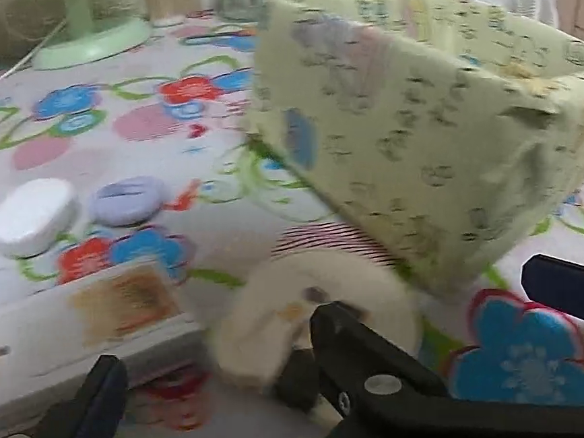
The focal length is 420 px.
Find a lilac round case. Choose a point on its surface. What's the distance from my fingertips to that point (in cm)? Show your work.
Where the fingertips would meet: at (236, 362), depth: about 13.1 cm
Lilac round case: at (128, 202), depth: about 21.1 cm
Forward = object depth - fingertip depth = 21.1 - 13.1 = 8.0 cm
Right of the fingertips: about -5.7 cm
Down from the fingertips: about -6.2 cm
Straight-line distance = sqrt(forward^2 + right^2 + down^2) = sqrt(8.0^2 + (-5.7)^2 + (-6.2)^2) = 11.6 cm
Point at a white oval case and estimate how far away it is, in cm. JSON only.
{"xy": [34, 215], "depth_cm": 20.2}
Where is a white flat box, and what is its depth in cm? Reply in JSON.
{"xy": [44, 343], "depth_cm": 13.0}
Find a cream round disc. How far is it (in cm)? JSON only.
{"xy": [300, 303], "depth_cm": 15.7}
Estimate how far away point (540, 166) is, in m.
0.114
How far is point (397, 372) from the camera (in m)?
0.076
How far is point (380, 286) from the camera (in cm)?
16.1
